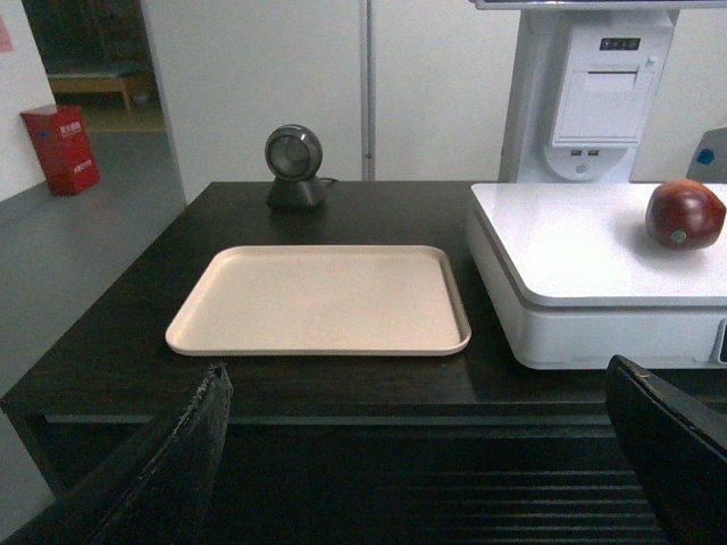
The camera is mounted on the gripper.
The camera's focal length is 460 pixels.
What is the depth value of point (91, 441)? I need it in centimeters. Roughly is fine.
Answer:
40
What is the depth value of point (301, 374)? I need it in centimeters. Roughly is fine.
Answer:
41
What is the depth value of point (287, 328)? I need it in centimeters. Roughly is fine.
Answer:
47
